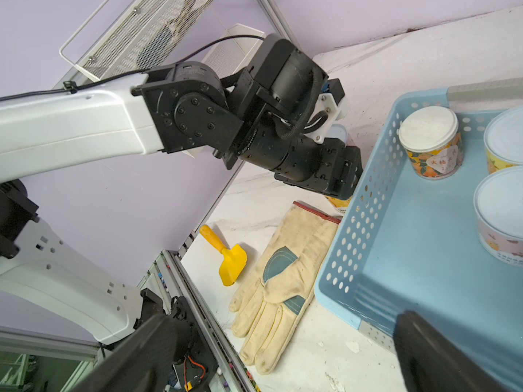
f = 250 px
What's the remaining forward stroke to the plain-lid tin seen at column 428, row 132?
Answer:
Approx. 24.5 centimeters.
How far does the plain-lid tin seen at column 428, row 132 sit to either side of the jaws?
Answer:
Right by 18.3 centimeters.
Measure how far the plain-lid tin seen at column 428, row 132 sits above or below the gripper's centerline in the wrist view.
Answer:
Up by 0.7 centimeters.
